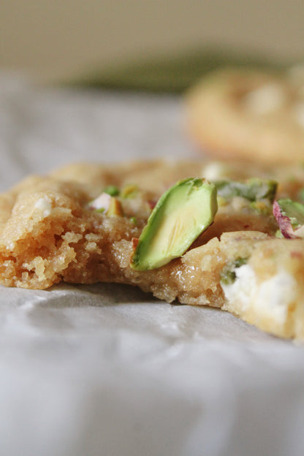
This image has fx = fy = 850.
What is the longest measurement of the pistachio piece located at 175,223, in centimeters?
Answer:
1.7 centimeters
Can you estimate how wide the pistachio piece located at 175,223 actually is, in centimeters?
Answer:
0.8 centimeters
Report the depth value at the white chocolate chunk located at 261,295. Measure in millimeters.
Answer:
117 millimeters
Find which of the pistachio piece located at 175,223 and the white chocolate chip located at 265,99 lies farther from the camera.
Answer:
The white chocolate chip
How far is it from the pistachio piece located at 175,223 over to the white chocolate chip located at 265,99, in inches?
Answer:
3.6 inches
